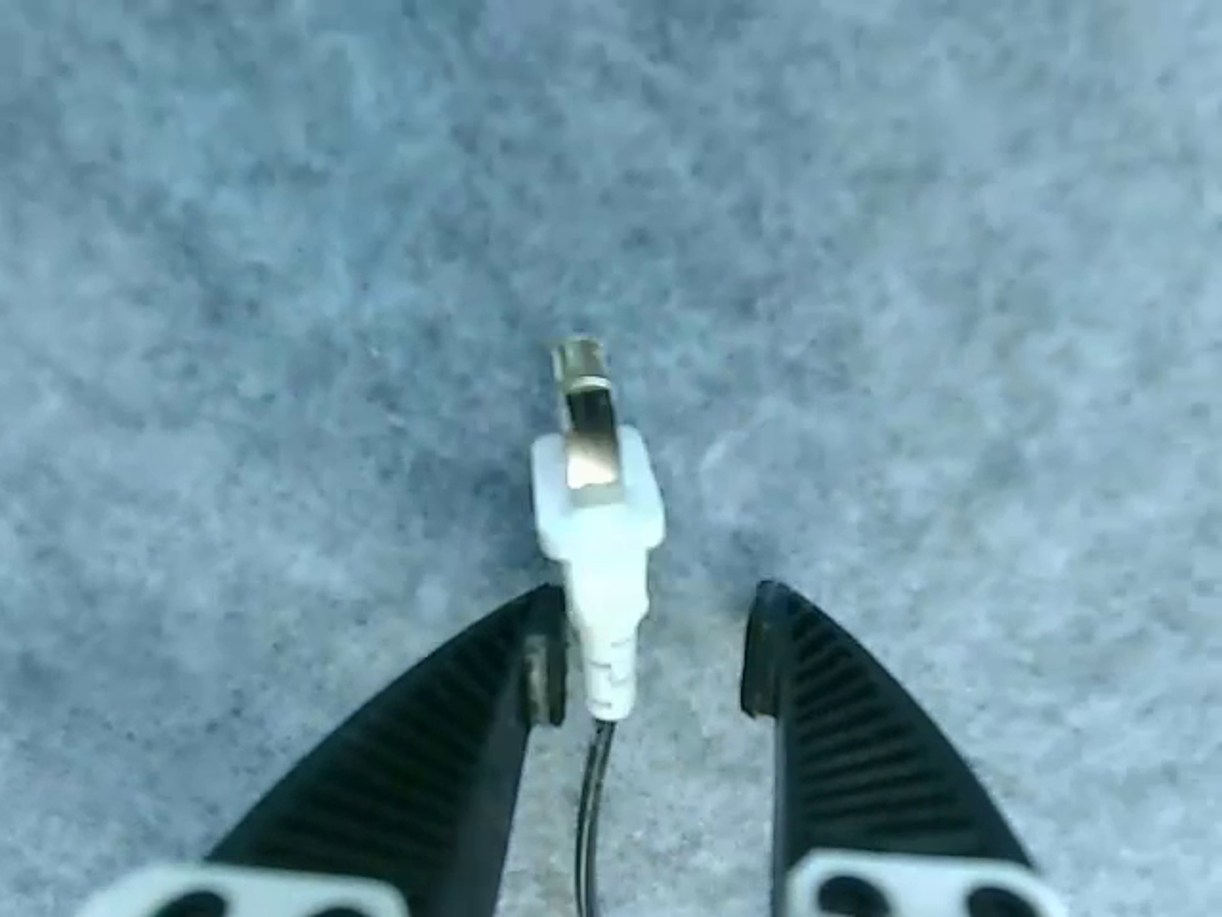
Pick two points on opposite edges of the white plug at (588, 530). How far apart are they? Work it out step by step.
Real size ≈ 1.4 cm
Edges: (541, 540), (663, 516)
Size in pixels = √((663 - 541)² + (540 - 516)²) = 124 px
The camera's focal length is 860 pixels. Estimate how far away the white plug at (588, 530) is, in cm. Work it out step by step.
Distance = focal length · real size / size in pixels = 860 · 1.4 / 124 = 9.7 cm
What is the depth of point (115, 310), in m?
0.105
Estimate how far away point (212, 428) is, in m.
0.112
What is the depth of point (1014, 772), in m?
0.137
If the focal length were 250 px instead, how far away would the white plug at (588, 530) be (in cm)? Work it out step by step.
Distance = focal length · real size / size in pixels = 250 · 1.4 / 124 = 2.8 cm
